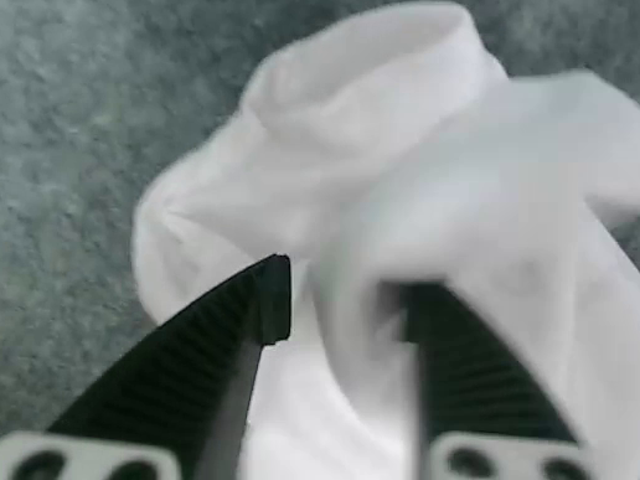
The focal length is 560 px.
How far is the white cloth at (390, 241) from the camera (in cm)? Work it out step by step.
Physical size ≈ 13.4 cm
Opposite edges: (134, 241), (614, 241)
Apparent size = 614 - 134 = 480 px
Distance = focal length * physical size / apparent size = 560 * 13.4 / 480 = 15.6 cm
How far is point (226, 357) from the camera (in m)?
0.097
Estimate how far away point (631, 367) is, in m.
0.161
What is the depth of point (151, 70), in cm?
15.2
